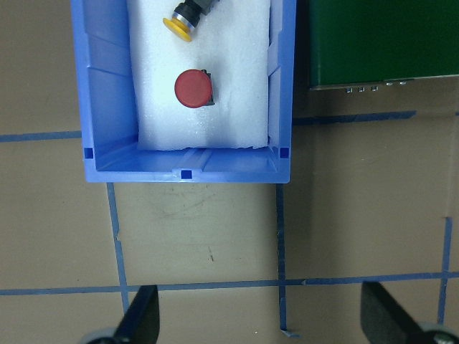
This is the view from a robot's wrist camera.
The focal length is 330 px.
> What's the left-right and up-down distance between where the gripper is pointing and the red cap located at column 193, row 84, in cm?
5.2 to the left and 12.6 up
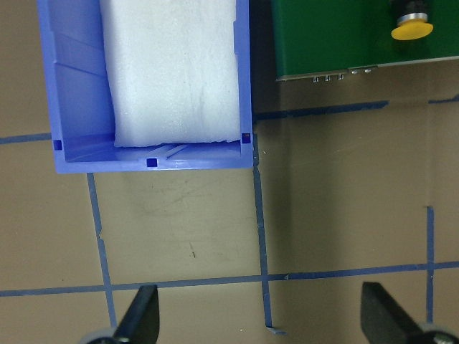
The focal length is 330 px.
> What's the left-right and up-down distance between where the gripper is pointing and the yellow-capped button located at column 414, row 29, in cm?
17.7 to the right and 18.6 up
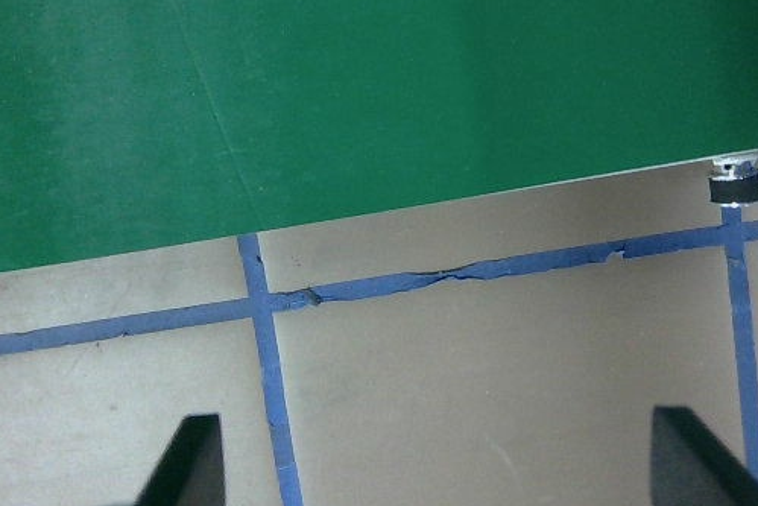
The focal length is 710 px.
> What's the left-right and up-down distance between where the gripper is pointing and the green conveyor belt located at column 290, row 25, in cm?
4.6 to the left and 10.1 up
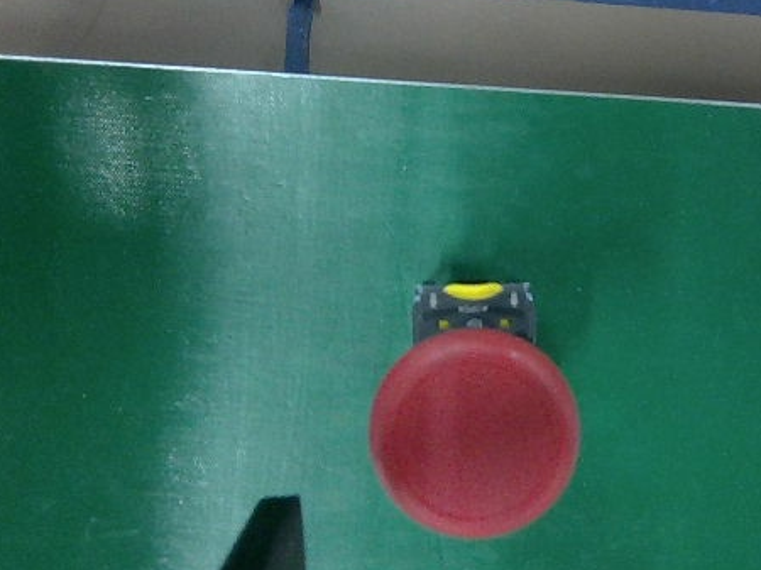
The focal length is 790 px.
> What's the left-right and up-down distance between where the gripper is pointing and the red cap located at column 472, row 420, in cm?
1.3 to the left and 1.0 up
